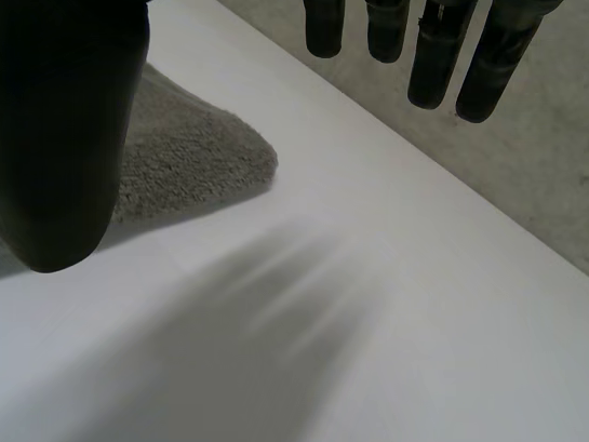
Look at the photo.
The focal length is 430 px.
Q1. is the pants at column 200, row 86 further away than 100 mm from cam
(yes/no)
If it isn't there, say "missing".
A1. missing

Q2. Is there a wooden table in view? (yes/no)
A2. No.

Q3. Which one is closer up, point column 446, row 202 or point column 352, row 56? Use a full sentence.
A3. Weighing point column 446, row 202 against point column 352, row 56 for camera distance, the nearer is point column 446, row 202.

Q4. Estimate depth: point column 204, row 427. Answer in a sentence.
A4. The camera's distance to point column 204, row 427 comes out to 192 mm.

